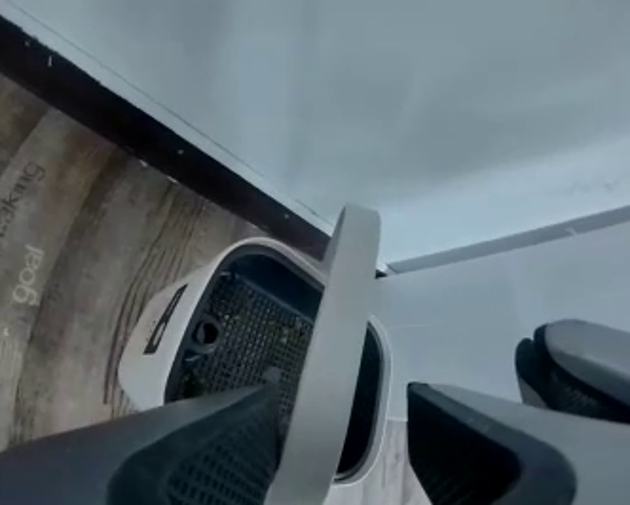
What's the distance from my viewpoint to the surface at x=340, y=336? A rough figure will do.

Approximately 10 centimetres.

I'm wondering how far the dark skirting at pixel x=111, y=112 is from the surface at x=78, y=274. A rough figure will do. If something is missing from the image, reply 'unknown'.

Approximately 17 centimetres.

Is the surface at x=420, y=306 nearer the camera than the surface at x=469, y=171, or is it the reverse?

The surface at x=469, y=171.

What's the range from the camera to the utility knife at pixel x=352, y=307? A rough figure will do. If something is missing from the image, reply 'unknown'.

unknown

